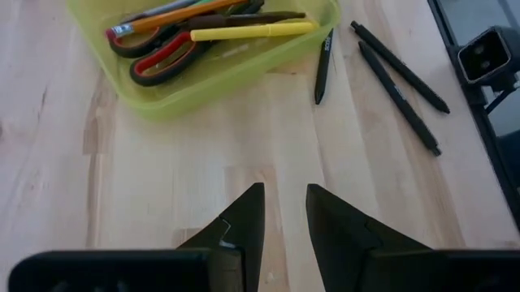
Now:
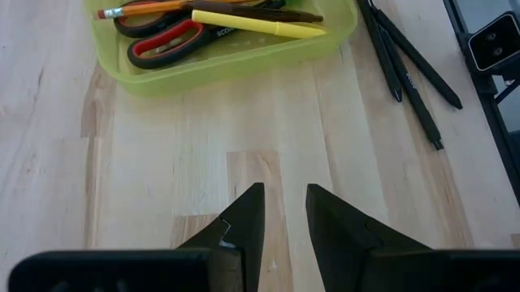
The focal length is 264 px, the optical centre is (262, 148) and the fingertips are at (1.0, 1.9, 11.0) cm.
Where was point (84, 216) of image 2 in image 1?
[86, 231]
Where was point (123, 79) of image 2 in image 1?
[133, 105]
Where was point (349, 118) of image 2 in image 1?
[342, 129]
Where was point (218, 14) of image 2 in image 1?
[215, 28]
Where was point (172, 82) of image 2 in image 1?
[177, 105]
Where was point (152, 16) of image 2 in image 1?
[150, 34]
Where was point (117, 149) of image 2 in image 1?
[118, 165]
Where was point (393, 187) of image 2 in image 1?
[387, 194]
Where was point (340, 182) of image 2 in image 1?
[336, 191]
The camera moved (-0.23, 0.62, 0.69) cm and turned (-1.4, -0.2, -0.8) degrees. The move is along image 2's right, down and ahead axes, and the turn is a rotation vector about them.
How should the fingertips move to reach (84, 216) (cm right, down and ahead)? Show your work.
In image 1: (86, 231)
Lens distortion: small
With the camera's turn undone = (86, 231) rotated by (1.4, 0.2, 0.8) degrees = (88, 221)
Parallax in y = 221 − 216 = 5 px, too small to triangulate
Estimated depth ≈ 18.5 cm
Right of the camera = (x − centre x) × depth ÷ focal length = (84 − 262) × 18.5 ÷ 264 = -12.5 cm
Down from the camera = (y − centre y) × depth ÷ focal length = (216 − 148) × 18.5 ÷ 264 = 4.8 cm
From the fingertips = (right, down, depth) − fingertips = (-12.5, 4.8, 18.5) − (1.0, 1.9, 11.0) = (-13.5, 2.9, 7.5) cm
Between the fingers? no
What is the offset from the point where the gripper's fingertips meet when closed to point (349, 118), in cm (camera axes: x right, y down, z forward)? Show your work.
In image 1: (342, 129)
Lens distortion: small
With the camera's turn undone = (342, 129) rotated by (1.4, 0.2, 0.8) degrees = (343, 124)
Parallax in x = 343 − 349 = -6 px, too small to triangulate
Estimated depth ≈ 24.8 cm
Right of the camera = (x − centre x) × depth ÷ focal length = (349 − 262) × 24.8 ÷ 264 = 8.2 cm
Down from the camera = (y − centre y) × depth ÷ focal length = (118 − 148) × 24.8 ÷ 264 = -2.8 cm
From the fingertips = (right, down, depth) − fingertips = (8.2, -2.8, 24.8) − (1.0, 1.9, 11.0) = (7.2, -4.7, 13.8) cm
Between the fingers? no
